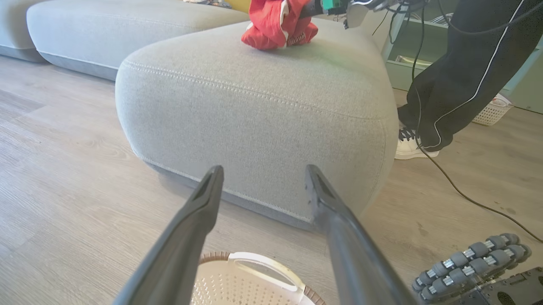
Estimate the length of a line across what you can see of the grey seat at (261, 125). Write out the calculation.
Physical size ≈ 54.0 cm
Endpoints: (124, 131), (397, 120)
Apparent size = √((397 − 124)² + (131 − 120)²) = 273 px
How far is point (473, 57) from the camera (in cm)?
55.8
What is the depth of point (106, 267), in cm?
39.8
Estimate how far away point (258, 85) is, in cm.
33.3
